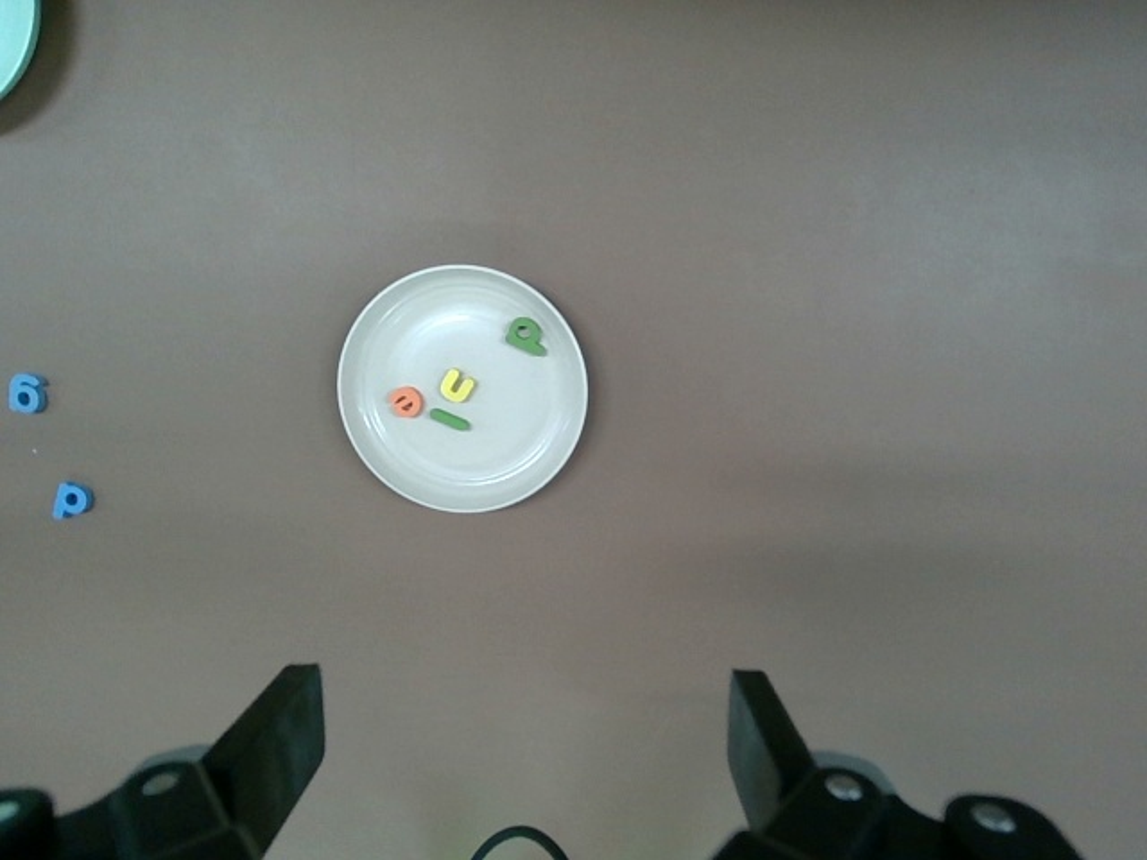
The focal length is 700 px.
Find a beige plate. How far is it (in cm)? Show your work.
Position in the image: (404, 332)
Edge pixels: (337, 389), (588, 389)
Apparent span = 588 - 337 = 251 px
Real span ≈ 20.0 cm
Depth = focal length × real span / apparent span = 700 × 20.0 / 251 = 55.8 cm
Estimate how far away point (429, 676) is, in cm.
62.5
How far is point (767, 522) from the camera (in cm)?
59.6
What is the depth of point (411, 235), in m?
0.553
